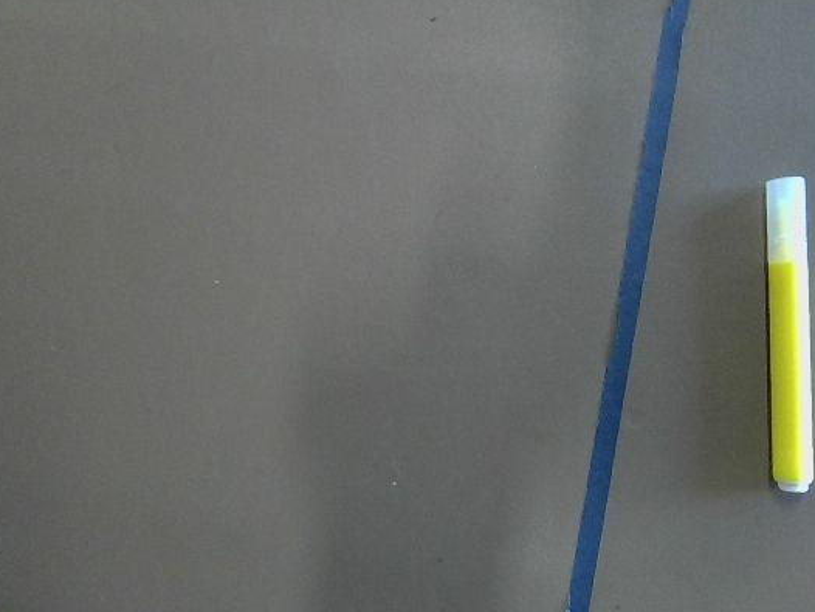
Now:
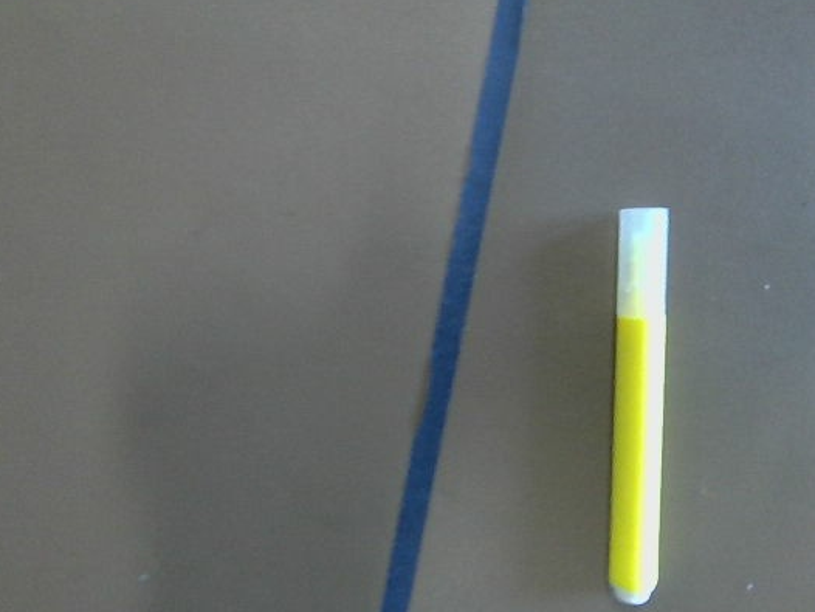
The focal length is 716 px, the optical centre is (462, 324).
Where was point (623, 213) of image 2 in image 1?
[769, 183]
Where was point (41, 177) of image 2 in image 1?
[322, 182]
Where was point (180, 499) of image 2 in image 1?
[422, 422]
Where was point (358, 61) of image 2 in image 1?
[558, 85]
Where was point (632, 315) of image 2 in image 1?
[782, 260]
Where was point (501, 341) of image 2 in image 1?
[674, 289]
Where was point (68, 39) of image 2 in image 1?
[344, 83]
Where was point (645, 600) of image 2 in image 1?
[806, 489]
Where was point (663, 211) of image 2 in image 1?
[802, 180]
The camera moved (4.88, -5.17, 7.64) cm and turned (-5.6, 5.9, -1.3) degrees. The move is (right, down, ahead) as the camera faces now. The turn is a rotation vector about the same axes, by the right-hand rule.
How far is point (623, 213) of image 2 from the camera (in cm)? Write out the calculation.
Same point in image 1: (769, 183)
Lens distortion: small
Corrected for the turn = (769, 183) rotated by (5.6, -5.9, 1.3) degrees = (695, 122)
Disparity in y = 122 - 213 = -91 px
Pixels from centre = 122 - 324 = -202 px
Depth = (focal length * move down - pixels from centre * move ahead) / disparity = (716 * (-5.17) - (-202) * 7.64) / (-91) = (-3701.72 - (-1543.28)) / (-91) = -2158.44 / (-91) = 23.7 cm
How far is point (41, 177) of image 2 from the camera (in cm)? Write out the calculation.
Same point in image 1: (322, 182)
Lens distortion: small
Corrected for the turn = (322, 182) rotated by (5.6, -5.9, 1.3) degrees = (243, 99)
Disparity in x = 243 - 41 = 202 px
Pixels from centre = 243 - 462 = -219 px
Depth = (focal length * move right - pixels from centre * move ahead) / disparity = (716 * 4.88 - (-219) * 7.64) / 202 = (3494.08 - (-1673.16)) / 202 = 5167.24 / 202 = 25.6 cm
